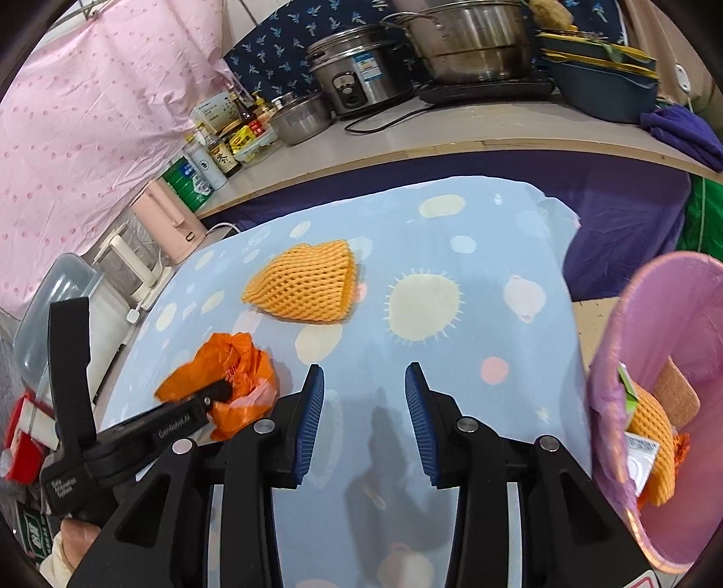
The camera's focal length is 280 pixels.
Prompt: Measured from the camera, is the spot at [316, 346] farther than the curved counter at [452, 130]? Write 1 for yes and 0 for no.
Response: 0

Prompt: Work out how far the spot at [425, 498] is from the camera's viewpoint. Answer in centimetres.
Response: 13.3 centimetres

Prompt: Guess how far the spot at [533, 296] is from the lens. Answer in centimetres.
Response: 18.7 centimetres

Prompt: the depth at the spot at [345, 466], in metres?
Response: 0.162 metres

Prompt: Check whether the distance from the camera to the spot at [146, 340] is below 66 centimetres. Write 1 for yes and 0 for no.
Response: 1

